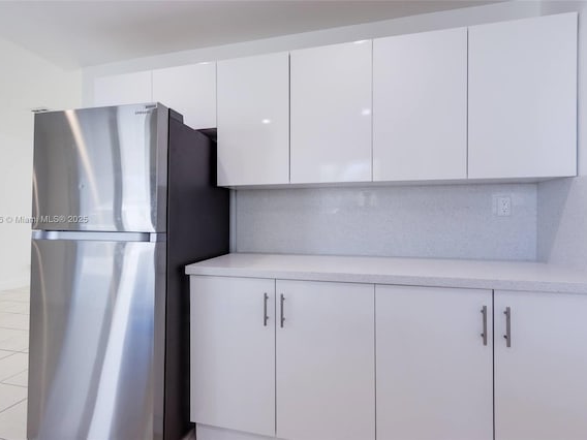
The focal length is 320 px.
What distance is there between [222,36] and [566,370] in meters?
2.71

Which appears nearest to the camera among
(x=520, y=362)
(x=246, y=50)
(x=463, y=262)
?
(x=520, y=362)

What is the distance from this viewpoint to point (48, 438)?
5.10 ft

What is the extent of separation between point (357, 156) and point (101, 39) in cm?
213

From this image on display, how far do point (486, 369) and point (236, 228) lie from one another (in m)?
1.66

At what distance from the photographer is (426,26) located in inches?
82.9

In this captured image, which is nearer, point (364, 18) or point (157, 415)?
point (157, 415)

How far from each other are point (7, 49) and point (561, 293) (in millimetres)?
4046

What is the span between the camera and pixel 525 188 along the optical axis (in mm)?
1916

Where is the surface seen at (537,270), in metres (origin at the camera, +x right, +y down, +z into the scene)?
(1.16, 0.24, 1.56)

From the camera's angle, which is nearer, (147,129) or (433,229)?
(147,129)

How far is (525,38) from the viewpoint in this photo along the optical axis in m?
1.58

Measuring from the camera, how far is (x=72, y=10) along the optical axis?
80.7 inches

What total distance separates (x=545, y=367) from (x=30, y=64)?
426cm

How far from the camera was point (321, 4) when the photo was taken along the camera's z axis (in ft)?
6.51

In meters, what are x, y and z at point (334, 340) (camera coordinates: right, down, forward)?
(0.19, 0.55, 1.48)

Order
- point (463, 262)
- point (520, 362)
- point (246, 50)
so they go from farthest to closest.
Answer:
point (246, 50)
point (463, 262)
point (520, 362)

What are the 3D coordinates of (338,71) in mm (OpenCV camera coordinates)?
(248, -826, 1790)

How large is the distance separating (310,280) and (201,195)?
82cm

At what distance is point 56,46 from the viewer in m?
2.49

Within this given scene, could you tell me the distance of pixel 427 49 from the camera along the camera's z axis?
169cm

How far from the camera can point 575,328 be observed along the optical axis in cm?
127

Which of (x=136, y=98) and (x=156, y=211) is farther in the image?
(x=136, y=98)
